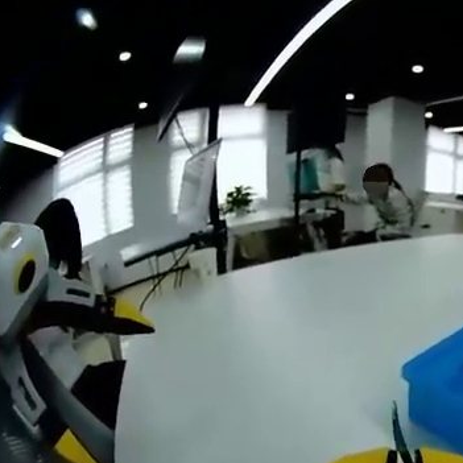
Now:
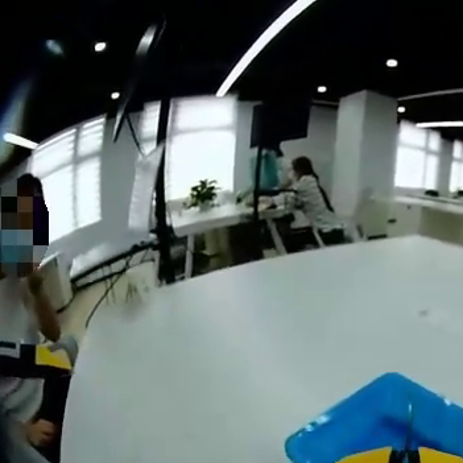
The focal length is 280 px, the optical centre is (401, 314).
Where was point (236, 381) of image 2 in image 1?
[323, 343]
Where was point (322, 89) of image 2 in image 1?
[350, 96]
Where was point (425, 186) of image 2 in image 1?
[456, 191]
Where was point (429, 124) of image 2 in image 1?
[456, 129]
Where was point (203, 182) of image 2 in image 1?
[238, 189]
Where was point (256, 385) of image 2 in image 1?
[344, 346]
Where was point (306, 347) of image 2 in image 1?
[384, 317]
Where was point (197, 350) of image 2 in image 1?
[274, 321]
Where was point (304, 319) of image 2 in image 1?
[375, 297]
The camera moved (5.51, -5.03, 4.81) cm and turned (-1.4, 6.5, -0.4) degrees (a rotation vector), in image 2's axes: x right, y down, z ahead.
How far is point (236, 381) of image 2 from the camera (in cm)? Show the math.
Match in image 1: (323, 343)
Lens distortion: too large to triangulate
Depth ~ 27.7 cm
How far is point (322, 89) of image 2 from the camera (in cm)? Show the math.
Match in image 1: (350, 96)
Lens distortion: too large to triangulate
Depth ~ 318.4 cm
